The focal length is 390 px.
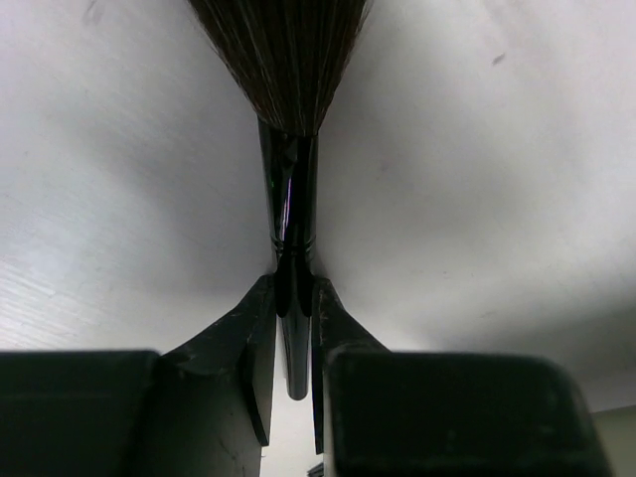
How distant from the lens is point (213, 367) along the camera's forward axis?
66 mm

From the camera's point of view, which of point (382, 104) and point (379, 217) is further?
point (379, 217)

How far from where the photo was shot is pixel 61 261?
13.9cm

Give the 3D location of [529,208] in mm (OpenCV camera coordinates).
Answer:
(68, -11, 121)

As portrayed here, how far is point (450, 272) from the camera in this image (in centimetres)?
14.3

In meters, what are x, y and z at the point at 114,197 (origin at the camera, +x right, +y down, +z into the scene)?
(-0.060, -0.014, 0.119)

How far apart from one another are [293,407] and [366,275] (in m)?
0.123

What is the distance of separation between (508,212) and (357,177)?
0.050 meters

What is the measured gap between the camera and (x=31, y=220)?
0.125m

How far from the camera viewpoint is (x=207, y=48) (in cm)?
8.8

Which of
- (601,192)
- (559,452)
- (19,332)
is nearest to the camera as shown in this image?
(559,452)

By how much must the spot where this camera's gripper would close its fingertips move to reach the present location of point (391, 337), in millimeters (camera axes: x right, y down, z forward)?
(41, 26, 24)

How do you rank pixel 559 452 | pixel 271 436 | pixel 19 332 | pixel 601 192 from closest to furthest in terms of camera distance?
pixel 559 452
pixel 601 192
pixel 19 332
pixel 271 436

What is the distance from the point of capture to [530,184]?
11.5 centimetres

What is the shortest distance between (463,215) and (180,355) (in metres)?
0.093

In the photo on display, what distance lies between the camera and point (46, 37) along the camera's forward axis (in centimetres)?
8.6

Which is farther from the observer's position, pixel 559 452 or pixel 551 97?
pixel 551 97

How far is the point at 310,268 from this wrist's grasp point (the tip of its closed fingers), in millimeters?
19

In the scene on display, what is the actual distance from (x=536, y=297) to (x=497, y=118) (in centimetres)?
8.6

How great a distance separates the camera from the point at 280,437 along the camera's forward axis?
263 millimetres

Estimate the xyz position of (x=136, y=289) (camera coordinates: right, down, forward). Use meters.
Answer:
(-0.067, 0.018, 0.151)

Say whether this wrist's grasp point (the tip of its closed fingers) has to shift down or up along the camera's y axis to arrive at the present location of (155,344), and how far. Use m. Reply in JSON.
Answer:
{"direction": "down", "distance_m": 0.030}

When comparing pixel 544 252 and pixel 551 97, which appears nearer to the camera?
pixel 551 97

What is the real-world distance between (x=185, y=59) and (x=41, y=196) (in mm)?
67

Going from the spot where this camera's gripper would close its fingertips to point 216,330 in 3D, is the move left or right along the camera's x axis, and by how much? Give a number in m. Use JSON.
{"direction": "left", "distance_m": 0.017}

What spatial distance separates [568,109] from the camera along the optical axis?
9.8cm

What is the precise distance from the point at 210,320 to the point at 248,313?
0.223ft
